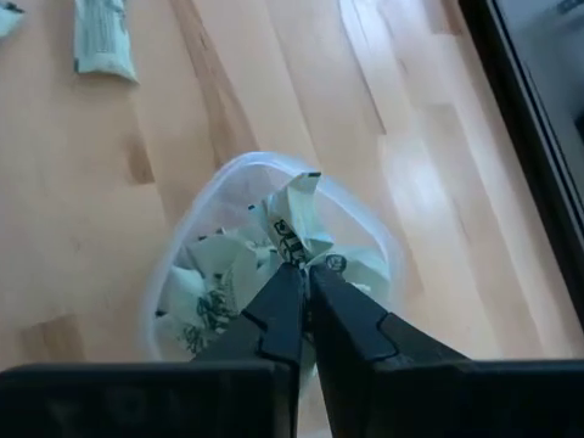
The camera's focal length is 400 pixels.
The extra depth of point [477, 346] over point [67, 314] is 9.9 centimetres.
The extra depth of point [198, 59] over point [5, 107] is 4.6 centimetres.
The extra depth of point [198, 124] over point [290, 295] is 10.2 centimetres.
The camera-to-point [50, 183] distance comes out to 15.0 centimetres.
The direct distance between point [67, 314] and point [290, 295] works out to 10.4 centimetres.
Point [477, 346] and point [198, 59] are 22.7 centimetres apart.
